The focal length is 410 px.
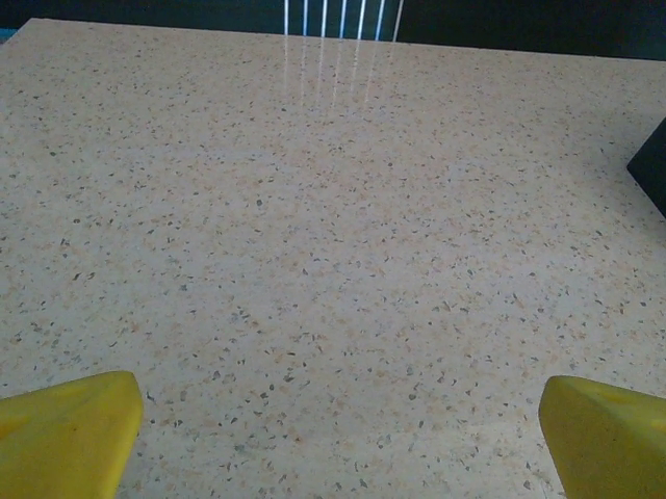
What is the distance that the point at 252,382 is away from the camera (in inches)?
6.71

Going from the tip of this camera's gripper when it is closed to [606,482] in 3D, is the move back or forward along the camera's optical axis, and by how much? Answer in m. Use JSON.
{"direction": "back", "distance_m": 0.021}

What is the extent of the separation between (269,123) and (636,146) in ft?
0.971

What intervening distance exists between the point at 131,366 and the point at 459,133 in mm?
271

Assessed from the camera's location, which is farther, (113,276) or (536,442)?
(113,276)

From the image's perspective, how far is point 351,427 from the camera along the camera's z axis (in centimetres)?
16.2

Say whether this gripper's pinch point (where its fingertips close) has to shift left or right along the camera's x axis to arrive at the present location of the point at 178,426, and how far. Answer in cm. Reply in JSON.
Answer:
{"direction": "left", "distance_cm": 6.1}

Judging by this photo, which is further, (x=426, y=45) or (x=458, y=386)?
(x=426, y=45)

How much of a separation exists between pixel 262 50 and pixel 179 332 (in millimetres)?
297

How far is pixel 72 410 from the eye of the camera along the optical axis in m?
0.072

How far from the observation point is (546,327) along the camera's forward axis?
20.2 centimetres

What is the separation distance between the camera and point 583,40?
43.9 centimetres

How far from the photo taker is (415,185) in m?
0.266

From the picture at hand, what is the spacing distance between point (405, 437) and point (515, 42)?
0.442 metres

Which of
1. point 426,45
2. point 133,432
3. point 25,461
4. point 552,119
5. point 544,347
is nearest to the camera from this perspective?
point 25,461

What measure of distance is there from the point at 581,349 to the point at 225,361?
0.554 feet

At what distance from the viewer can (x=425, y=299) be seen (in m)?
0.207

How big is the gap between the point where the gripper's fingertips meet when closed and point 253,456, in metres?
0.080

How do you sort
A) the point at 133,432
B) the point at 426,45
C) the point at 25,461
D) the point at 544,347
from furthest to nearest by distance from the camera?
the point at 426,45 > the point at 544,347 > the point at 133,432 > the point at 25,461

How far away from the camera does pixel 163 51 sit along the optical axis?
359 mm

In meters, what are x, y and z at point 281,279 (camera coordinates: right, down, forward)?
(-0.026, 0.015, 0.207)

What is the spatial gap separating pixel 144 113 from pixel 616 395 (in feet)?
1.034

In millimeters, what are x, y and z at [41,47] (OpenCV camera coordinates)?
(-250, -173, 343)

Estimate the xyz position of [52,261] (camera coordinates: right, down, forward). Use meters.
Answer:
(-0.141, 0.006, 0.201)

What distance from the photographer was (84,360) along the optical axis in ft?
0.558

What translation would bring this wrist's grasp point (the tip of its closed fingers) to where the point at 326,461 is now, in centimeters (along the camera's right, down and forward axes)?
(-0.4, 4.6, 6.0)

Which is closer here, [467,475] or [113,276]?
[467,475]
